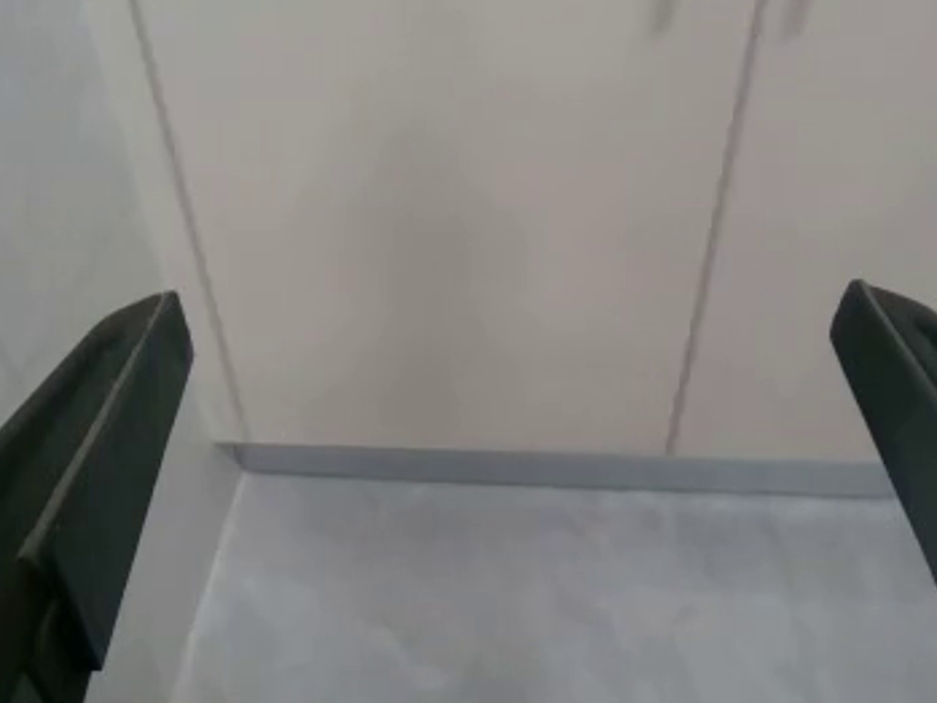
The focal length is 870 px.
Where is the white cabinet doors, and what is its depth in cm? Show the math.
Pixel: (455, 132)
Edge pixels: (183, 158), (723, 158)
Apparent size = 723 - 183 = 540 px
Physical size ≈ 39.9 cm
Depth = focal length · physical size / apparent size = 870 · 39.9 / 540 = 64.3 cm
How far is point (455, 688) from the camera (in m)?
0.79
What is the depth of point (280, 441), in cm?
85.0
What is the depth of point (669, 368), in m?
0.76
